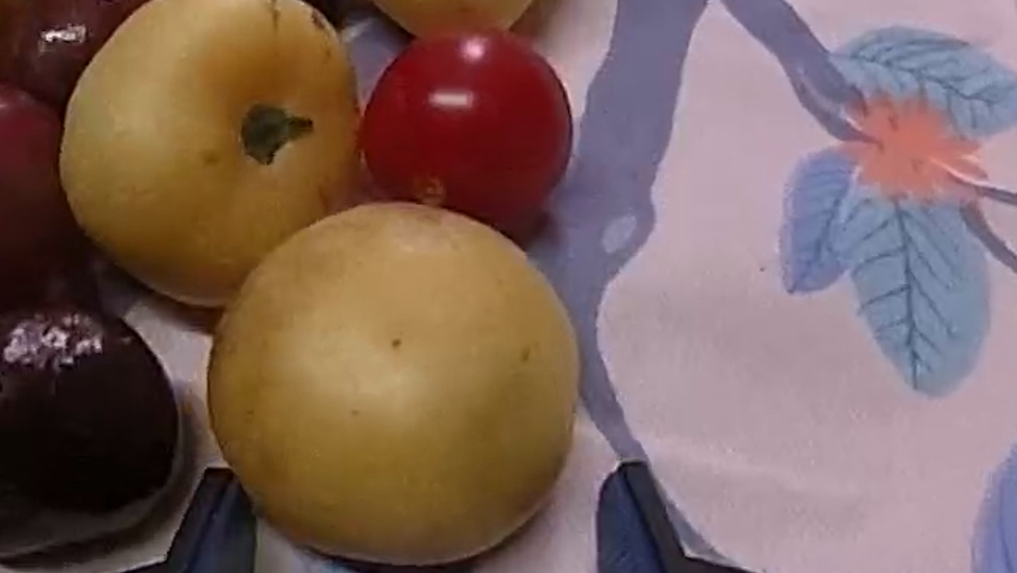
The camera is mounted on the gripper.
Does the round tan fruit at pixel (x=393, y=367) fit in 90 mm of space side to side?
Yes.
